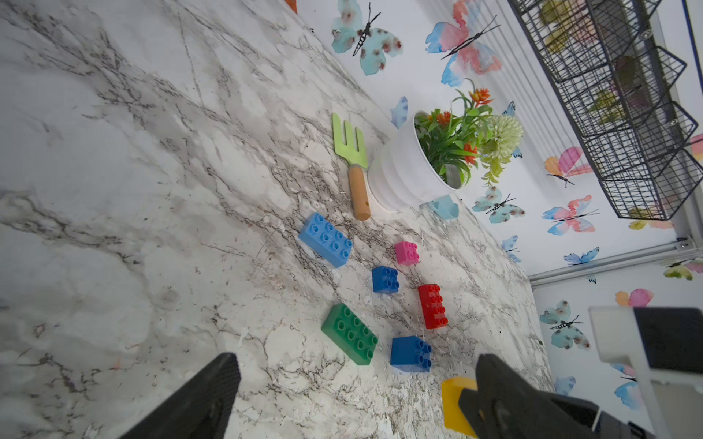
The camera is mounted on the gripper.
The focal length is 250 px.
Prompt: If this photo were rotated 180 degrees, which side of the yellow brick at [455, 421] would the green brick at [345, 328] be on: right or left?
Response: right

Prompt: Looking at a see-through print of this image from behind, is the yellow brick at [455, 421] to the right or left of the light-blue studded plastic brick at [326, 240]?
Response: left

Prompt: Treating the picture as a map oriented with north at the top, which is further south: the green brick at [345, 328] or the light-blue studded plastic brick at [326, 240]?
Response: the green brick

